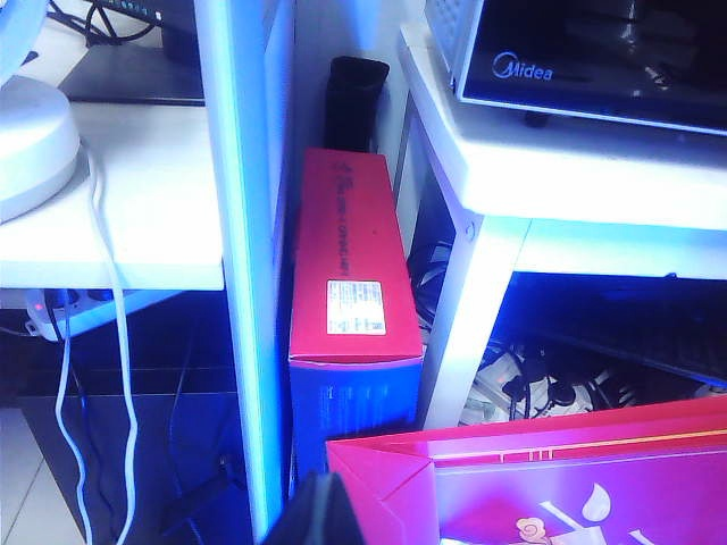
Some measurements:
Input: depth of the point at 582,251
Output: 408 millimetres
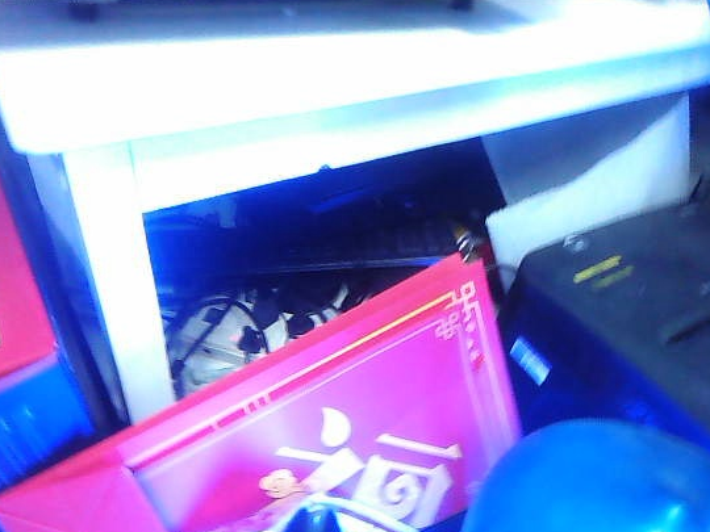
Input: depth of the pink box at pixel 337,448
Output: 537 millimetres
